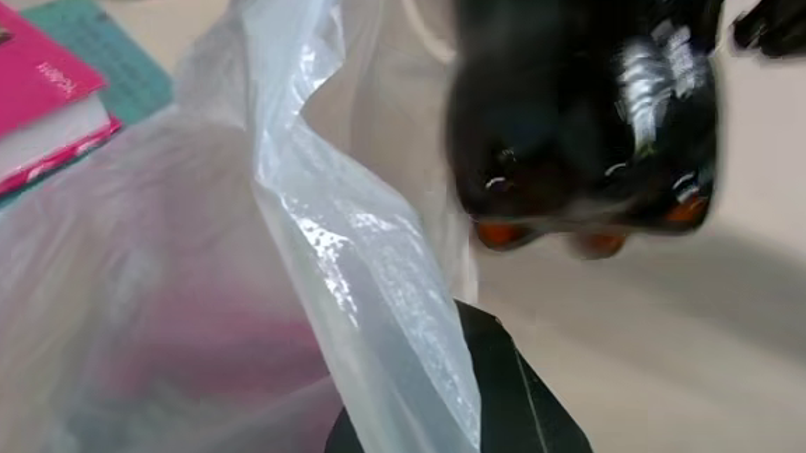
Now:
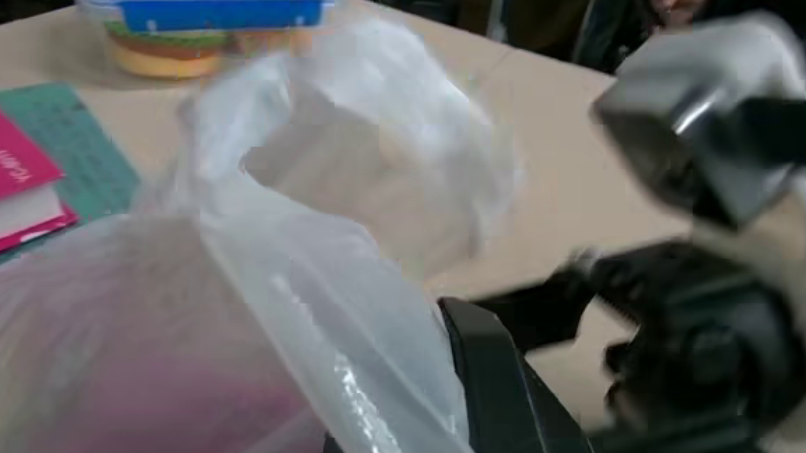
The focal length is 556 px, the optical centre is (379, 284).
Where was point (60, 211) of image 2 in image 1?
[107, 120]
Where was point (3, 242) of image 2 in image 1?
[62, 153]
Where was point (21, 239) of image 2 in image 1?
[78, 149]
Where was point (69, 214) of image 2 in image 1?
[114, 122]
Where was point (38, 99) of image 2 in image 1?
[63, 14]
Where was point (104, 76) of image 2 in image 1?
out of view
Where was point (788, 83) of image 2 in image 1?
out of view
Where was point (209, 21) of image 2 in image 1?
out of view
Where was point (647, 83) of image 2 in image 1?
out of view
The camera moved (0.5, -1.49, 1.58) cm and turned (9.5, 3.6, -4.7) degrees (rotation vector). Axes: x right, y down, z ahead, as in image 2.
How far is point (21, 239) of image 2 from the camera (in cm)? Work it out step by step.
In image 1: (78, 149)
Lens distortion: small
Corrected for the turn = (78, 149) rotated by (-9.5, -3.6, 4.7) degrees = (50, 215)
Parallax in x = 50 - 21 = 29 px
Pixels from centre = 50 - 379 = -329 px
Depth = (focal length * move right - pixels from centre * move ahead) / parallax = (556 * 0.5 - (-329) * 1.58) / 29 = (278 - (-519.82)) / 29 = 797.82 / 29 = 27.5 cm
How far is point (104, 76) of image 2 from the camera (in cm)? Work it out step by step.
In image 1: out of view, so can't triangulate
Estimated depth ~ 45.6 cm
